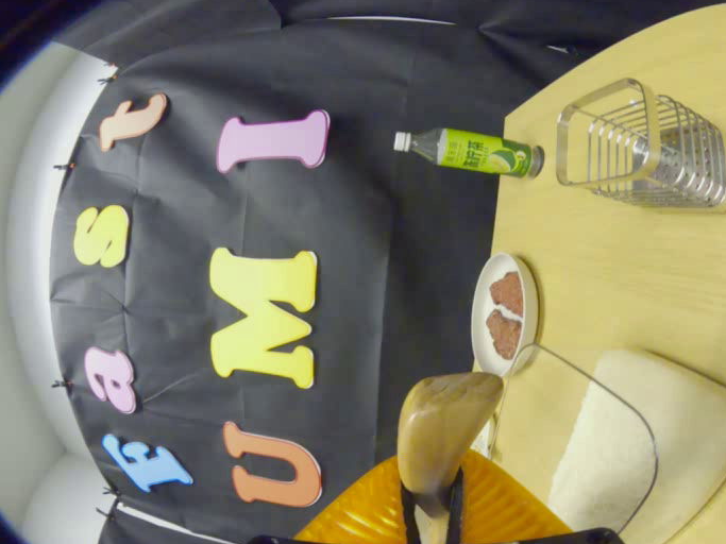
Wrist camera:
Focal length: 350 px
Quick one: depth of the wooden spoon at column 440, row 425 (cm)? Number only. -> 9.3
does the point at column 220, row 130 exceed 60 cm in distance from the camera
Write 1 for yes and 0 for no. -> 1
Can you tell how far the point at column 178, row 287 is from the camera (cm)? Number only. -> 84.5
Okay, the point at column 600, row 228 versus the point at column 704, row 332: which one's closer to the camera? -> point at column 704, row 332
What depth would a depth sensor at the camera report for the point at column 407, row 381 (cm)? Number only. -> 78.6
